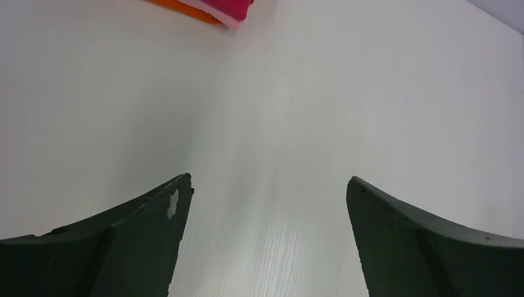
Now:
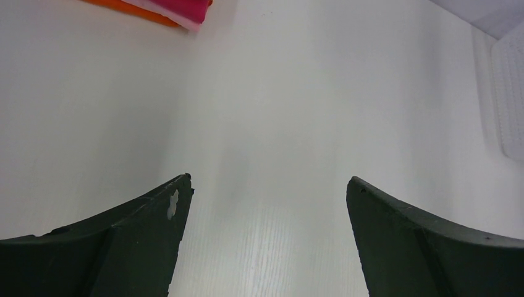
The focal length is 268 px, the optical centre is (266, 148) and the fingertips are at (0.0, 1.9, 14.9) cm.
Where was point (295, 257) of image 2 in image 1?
[315, 264]
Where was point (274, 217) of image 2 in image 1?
[287, 221]
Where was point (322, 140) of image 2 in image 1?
[349, 143]
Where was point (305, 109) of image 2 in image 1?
[335, 111]
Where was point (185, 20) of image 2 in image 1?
[226, 16]
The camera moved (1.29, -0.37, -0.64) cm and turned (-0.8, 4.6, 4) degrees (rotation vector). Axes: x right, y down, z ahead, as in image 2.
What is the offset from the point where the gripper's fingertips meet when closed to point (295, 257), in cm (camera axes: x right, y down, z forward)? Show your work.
Match in image 1: (315, 264)
Lens distortion: too large to triangulate
Depth ≈ 34.0 cm
Right of the camera = (x − centre x) × depth ÷ focal length = (295 − 266) × 34.0 ÷ 268 = 3.7 cm
Down from the camera = (y − centre y) × depth ÷ focal length = (257 − 148) × 34.0 ÷ 268 = 13.8 cm
From the fingertips = (right, down, depth) − fingertips = (3.7, 13.8, 34.0) − (0.0, 1.9, 14.9) = (3.7, 11.9, 19.1) cm
Between the fingers? no
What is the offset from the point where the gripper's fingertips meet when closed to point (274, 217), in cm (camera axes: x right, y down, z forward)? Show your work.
Match in image 1: (287, 221)
Lens distortion: small
Without the rotation = (287, 221) rotated by (0.8, -4.6, -4) degrees = (270, 216)
Disparity in x = 270 − 274 = -4 px, too small to triangulate
Depth ≈ 33.9 cm
Right of the camera = (x − centre x) × depth ÷ focal length = (274 − 266) × 33.9 ÷ 268 = 1.0 cm
Down from the camera = (y − centre y) × depth ÷ focal length = (217 − 148) × 33.9 ÷ 268 = 8.7 cm
From the fingertips = (right, down, depth) − fingertips = (1.0, 8.7, 33.9) − (0.0, 1.9, 14.9) = (1.0, 6.8, 19.0) cm
Between the fingers? no
